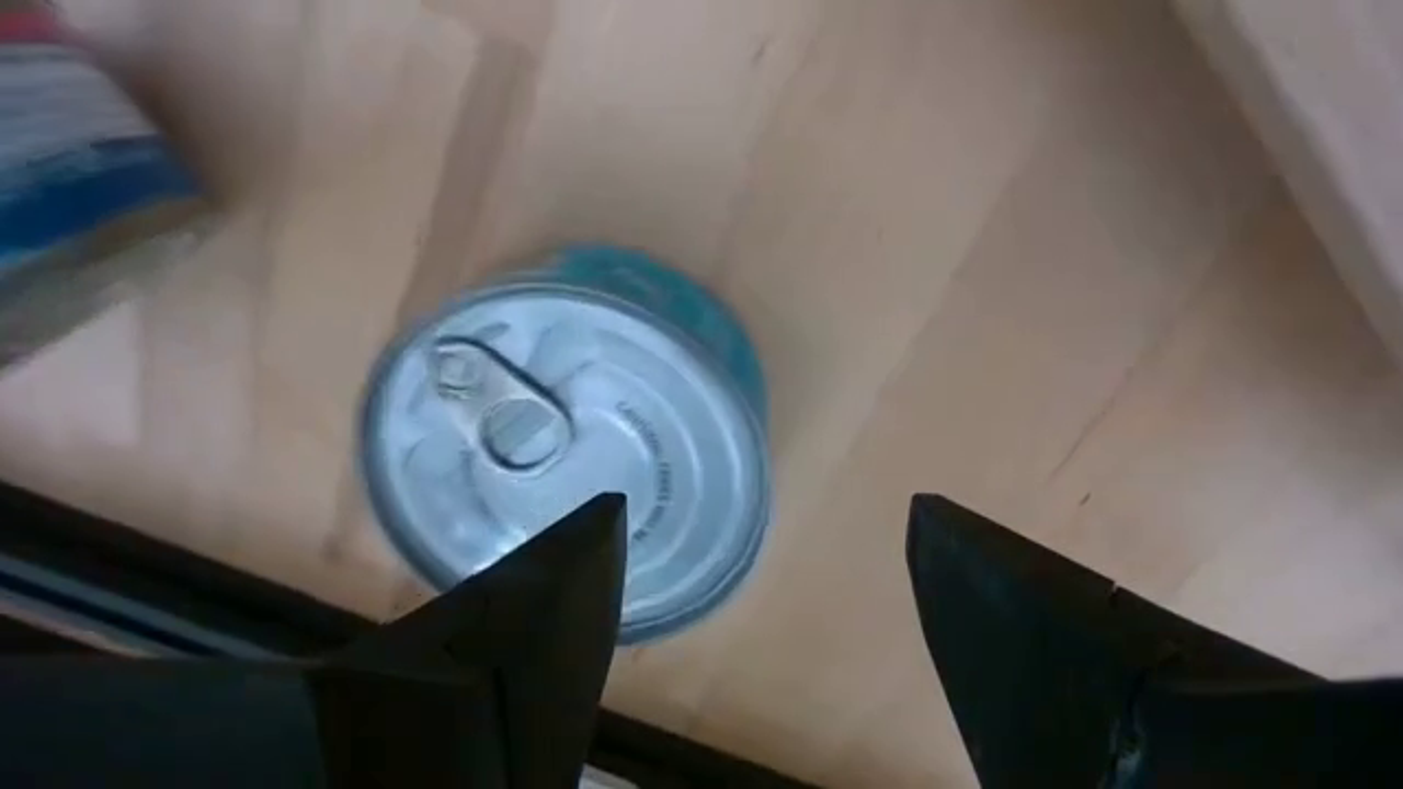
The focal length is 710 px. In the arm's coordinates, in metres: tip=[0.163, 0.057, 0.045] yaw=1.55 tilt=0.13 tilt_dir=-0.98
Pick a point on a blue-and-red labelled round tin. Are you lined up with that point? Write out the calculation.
Blue-and-red labelled round tin: at (104, 211)
Spot straight below the gripper: (782, 375)
Offset right in the picture ≈ -0.115 m
Offset up in the picture ≈ 0.043 m
Picture right, in the arm's axes = (cos(yaw), sin(yaw)) = (cos(1.55), sin(1.55)) = (0.021, 1.000)
Picture up, in the arm's axes = (-sin(yaw), cos(yaw)) = (-1.000, 0.021)
Move = offset right × picture right + offset up × picture up = -0.115 × (0.021, 1.000) + 0.043 × (-1.000, 0.021) = (-0.045, -0.114) m
Goal = tip + move = (0.163, 0.057) + (-0.045, -0.114) = (0.118, -0.057) m
Distance to move = √((-0.045)² + (-0.114)²) = 0.123 m
Lined up (within 0.02 m)? 0.123 ≥ 0.02, so no
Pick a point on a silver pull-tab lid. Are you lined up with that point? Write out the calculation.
Silver pull-tab lid: at (509, 415)
Spot straight below the gripper: (782, 375)
Offset right in the picture ≈ -0.055 m
Offset up in the picture ≈ 0.000 m
Picture right, in the arm's axes = (cos(yaw), sin(yaw)) = (cos(1.55), sin(1.55)) = (0.021, 1.000)
Picture up, in the arm's axes = (-sin(yaw), cos(yaw)) = (-1.000, 0.021)
Move = offset right × picture right + offset up × picture up = -0.055 × (0.021, 1.000) + 0.000 × (-1.000, 0.021) = (-0.001, -0.055) m
Goal = tip + move = (0.163, 0.057) + (-0.001, -0.055) = (0.162, 0.002) m
Distance to move = √((-0.001)² + (-0.055)²) = 0.055 m
Lined up (within 0.02 m)? 0.055 ≥ 0.02, so no
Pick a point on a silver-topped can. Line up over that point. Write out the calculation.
Silver-topped can: at (566, 391)
Spot straight below the gripper: (782, 375)
Offset right in the picture ≈ -0.042 m
Offset up in the picture ≈ 0.005 m, ignoring height (the point only appears below the landing spot because of the viewpoint)
Picture right, in the arm's axes = (cos(yaw), sin(yaw)) = (cos(1.55), sin(1.55)) = (0.021, 1.000)
Picture up, in the arm's axes = (-sin(yaw), cos(yaw)) = (-1.000, 0.021)
Move = offset right × picture right + offset up × picture up = -0.042 × (0.021, 1.000) + 0.005 × (-1.000, 0.021) = (-0.006, -0.042) m
Goal = tip + move = (0.163, 0.057) + (-0.006, -0.042) = (0.157, 0.015) m
Distance to move = √((-0.006)² + (-0.042)²) = 0.042 m
Lined up before moving (within 0.02 m)? 0.042 ≥ 0.02, so no
